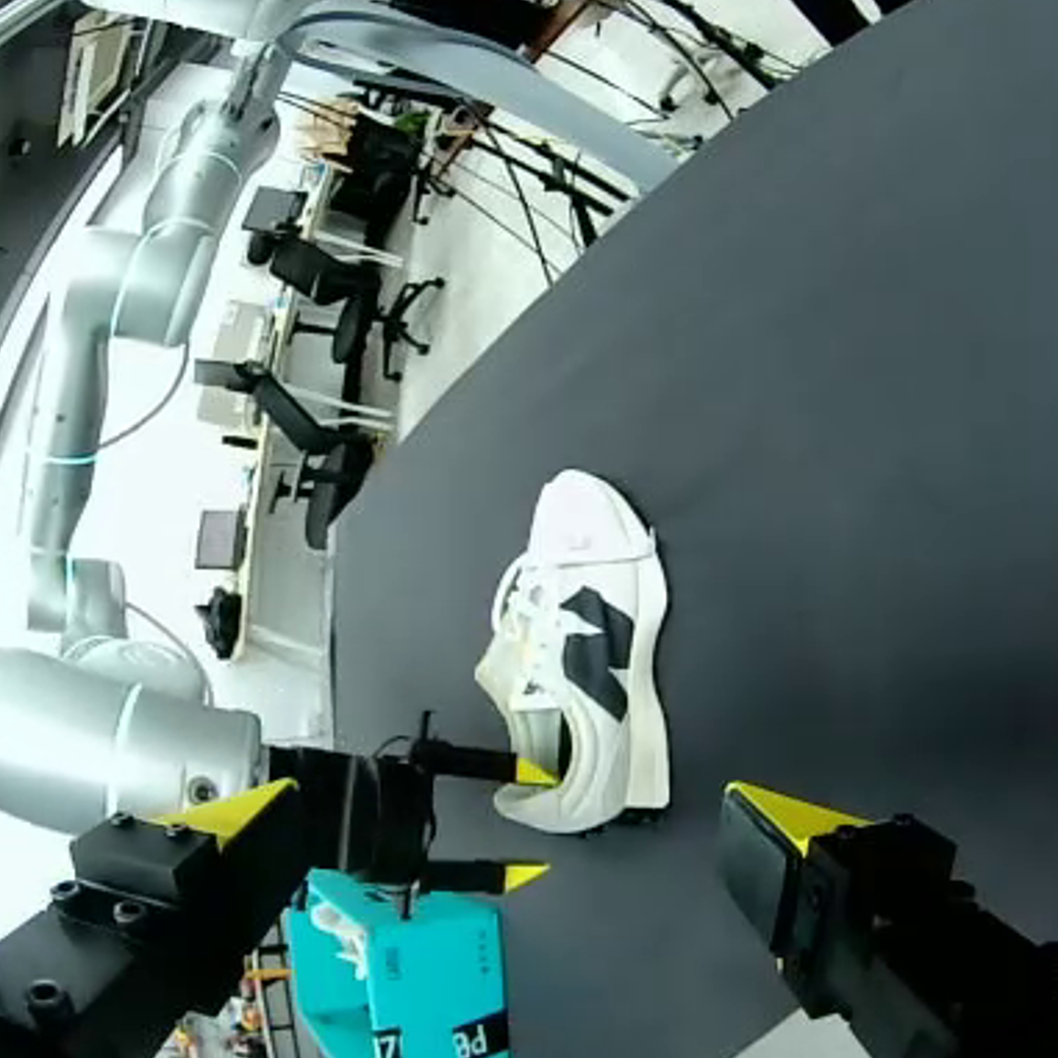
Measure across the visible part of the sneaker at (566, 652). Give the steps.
Actual span: about 12.5 cm
Edge pixels: (486, 653), (653, 651)
Apparent span = sqrt((653 - 486)^2 + (653 - 651)^2) = 167 px
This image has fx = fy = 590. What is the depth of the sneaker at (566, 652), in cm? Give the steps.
Depth = focal length * actual span / apparent span = 590 * 12.5 / 167 = 44.2 cm
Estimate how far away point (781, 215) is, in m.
0.365
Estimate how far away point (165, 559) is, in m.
2.985
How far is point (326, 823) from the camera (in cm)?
28.6
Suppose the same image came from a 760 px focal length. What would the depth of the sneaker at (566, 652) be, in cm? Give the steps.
Depth = focal length * actual span / apparent span = 760 * 12.5 / 167 = 56.9 cm
